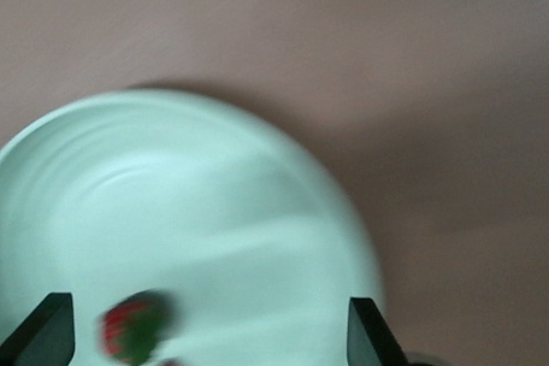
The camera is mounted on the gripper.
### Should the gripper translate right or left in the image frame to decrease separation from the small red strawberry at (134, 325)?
left

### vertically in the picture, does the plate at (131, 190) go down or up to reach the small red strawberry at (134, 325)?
down

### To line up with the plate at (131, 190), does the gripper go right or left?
left

